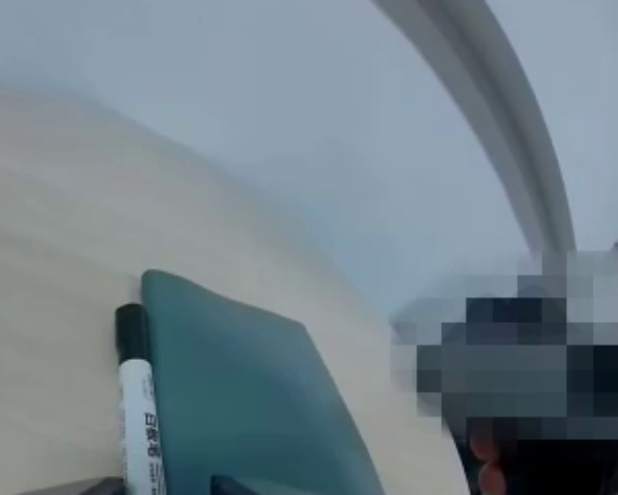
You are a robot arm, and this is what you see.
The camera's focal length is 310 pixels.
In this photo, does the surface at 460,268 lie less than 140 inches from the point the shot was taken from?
yes
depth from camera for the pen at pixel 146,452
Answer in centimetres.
9.4
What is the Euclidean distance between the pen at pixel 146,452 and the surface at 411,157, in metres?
1.166
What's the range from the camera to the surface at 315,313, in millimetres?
405
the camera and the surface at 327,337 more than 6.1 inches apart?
yes
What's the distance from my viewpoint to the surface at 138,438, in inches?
3.8
